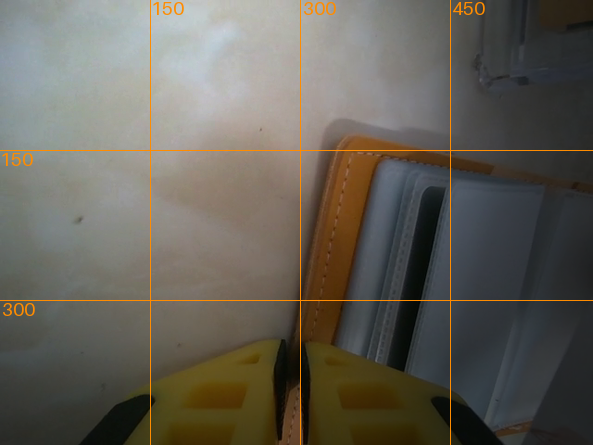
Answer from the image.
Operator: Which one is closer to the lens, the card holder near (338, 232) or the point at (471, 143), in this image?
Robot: The card holder near (338, 232), I think.
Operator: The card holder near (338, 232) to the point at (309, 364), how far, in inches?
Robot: That's roughly 1.2 in.
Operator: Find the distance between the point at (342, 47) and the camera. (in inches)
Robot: Somewhere near 3.1 in.
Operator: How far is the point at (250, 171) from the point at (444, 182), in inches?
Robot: They're about 1.8 in apart.
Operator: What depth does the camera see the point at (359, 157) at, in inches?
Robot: It's about 3.2 in away.
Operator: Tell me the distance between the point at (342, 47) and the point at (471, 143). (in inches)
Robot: Just about 2.1 in.
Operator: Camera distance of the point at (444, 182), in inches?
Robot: The point at (444, 182) sits about 3.3 in away.
